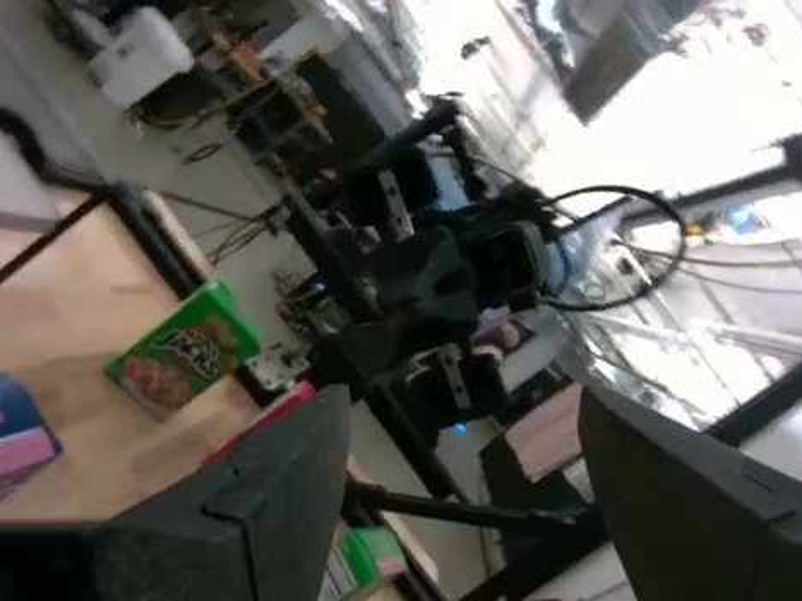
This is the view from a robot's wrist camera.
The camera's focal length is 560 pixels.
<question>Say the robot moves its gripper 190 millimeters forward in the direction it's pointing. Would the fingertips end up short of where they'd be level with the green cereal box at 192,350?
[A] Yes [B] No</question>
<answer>A</answer>
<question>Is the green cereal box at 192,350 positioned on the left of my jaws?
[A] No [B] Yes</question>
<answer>B</answer>
